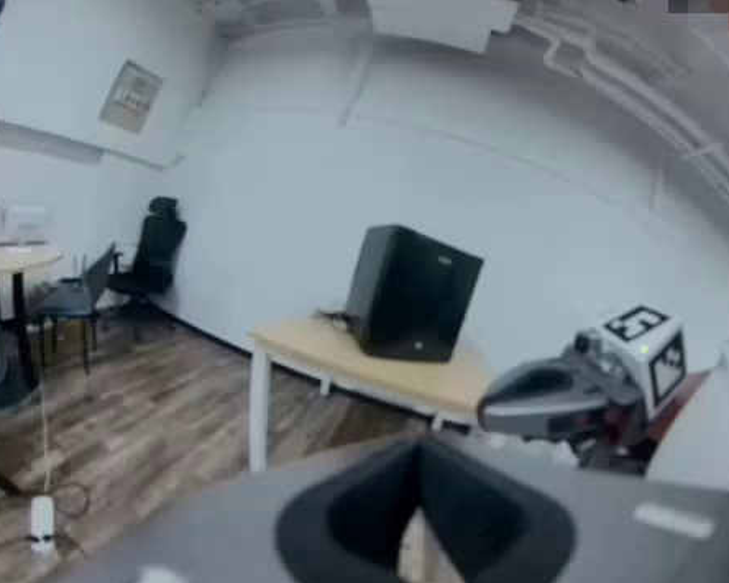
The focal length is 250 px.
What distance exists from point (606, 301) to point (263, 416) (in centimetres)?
235.6

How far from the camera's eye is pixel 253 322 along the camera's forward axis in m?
2.00

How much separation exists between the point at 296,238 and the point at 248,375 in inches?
43.21

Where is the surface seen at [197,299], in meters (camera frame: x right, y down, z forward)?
(-1.526, 0.052, 2.133)

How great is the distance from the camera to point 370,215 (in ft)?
5.64

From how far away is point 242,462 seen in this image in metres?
1.05

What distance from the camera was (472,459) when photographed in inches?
2.85

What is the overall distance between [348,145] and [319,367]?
160.5cm

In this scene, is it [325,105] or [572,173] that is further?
[325,105]

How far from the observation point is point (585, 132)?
4.251 ft

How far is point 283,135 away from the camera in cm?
182.7

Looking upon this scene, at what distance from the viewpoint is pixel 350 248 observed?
1.77m

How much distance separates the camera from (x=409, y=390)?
0.74 m

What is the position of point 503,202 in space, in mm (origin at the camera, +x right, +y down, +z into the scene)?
(936, -641, 1504)

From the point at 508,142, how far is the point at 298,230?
1.67 metres

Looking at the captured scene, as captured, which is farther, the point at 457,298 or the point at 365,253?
the point at 365,253

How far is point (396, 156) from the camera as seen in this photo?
5.418ft

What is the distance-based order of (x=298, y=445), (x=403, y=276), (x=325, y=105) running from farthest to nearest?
1. (x=325, y=105)
2. (x=298, y=445)
3. (x=403, y=276)

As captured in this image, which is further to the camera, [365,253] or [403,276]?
[365,253]

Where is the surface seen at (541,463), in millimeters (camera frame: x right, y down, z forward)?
(57, 58, 58)

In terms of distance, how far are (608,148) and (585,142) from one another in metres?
0.23

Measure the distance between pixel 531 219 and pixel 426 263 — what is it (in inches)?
46.46

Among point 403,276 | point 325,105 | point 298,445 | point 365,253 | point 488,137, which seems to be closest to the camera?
point 403,276
